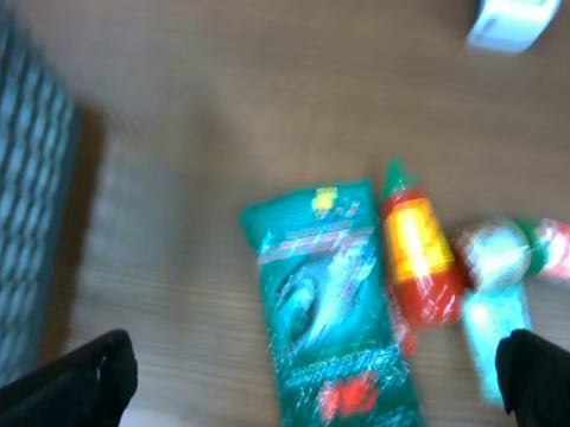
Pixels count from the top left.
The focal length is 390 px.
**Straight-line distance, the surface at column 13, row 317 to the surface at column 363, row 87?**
Around 17 inches, point to point.

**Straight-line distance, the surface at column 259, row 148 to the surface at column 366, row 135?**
Around 5 inches, point to point.

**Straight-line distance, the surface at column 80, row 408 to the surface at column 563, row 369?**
Around 4 inches, point to point.

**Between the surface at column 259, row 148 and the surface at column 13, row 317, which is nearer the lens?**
The surface at column 13, row 317 sits closer.

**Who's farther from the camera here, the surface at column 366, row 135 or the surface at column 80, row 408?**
The surface at column 366, row 135, by depth.

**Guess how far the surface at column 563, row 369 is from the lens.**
I'd say 3 inches.

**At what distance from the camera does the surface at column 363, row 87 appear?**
I'd estimate 19 inches.

